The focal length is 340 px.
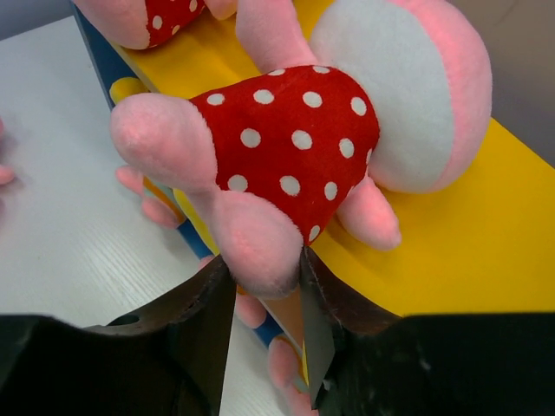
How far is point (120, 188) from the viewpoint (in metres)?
0.486

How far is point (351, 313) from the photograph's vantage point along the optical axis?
7.6 cm

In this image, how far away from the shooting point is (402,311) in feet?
0.594

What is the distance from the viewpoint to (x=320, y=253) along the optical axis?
0.188m

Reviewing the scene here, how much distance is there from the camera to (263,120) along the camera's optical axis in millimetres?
143

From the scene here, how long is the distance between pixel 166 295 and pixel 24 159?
520 mm

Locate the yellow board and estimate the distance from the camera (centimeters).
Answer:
[451,234], 20.8 centimeters

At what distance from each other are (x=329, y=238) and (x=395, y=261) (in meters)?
0.040

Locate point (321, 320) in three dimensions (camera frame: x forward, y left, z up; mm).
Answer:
(72, -9, -23)

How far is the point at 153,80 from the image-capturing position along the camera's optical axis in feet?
0.743

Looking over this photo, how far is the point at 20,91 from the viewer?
0.532 m

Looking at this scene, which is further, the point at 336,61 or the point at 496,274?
the point at 496,274

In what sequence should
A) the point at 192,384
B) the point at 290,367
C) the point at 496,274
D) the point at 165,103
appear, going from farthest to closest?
1. the point at 290,367
2. the point at 496,274
3. the point at 165,103
4. the point at 192,384

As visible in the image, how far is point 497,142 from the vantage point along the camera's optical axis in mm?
252

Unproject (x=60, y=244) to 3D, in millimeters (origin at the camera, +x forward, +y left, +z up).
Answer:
(434, 280, -44)

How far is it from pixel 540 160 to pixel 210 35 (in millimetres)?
259

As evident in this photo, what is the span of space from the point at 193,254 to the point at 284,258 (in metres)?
0.349

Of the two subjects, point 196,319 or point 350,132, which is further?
point 350,132
